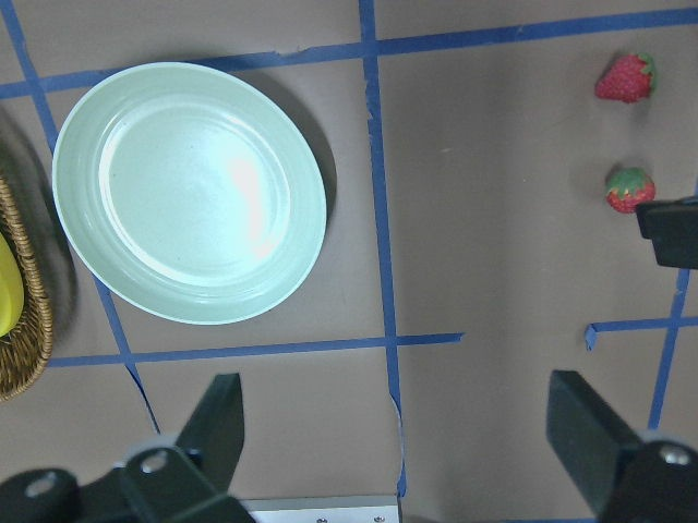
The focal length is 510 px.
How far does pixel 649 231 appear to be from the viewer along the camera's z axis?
27.7cm

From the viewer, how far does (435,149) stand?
1.206 ft

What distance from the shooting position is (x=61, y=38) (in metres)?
0.34

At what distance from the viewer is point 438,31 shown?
334mm

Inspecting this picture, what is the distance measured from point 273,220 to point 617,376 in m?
0.33

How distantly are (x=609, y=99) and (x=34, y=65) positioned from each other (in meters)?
0.40

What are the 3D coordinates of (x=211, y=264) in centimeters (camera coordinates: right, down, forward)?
(-11.6, 0.3, 40.5)

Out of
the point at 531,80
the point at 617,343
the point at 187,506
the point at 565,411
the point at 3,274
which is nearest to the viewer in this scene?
the point at 187,506

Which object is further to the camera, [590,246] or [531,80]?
[590,246]

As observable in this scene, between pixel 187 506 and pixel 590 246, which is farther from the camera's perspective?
pixel 590 246

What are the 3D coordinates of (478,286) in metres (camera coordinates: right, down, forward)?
(0.098, 0.021, 0.414)

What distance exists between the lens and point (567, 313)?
422 mm

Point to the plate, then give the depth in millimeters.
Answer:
[165,163], 371 millimeters

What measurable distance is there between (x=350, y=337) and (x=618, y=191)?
0.775 feet

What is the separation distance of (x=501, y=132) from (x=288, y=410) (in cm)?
30.8

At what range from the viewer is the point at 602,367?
445 millimetres

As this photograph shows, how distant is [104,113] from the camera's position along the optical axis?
0.35 meters

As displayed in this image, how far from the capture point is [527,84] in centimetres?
34.7
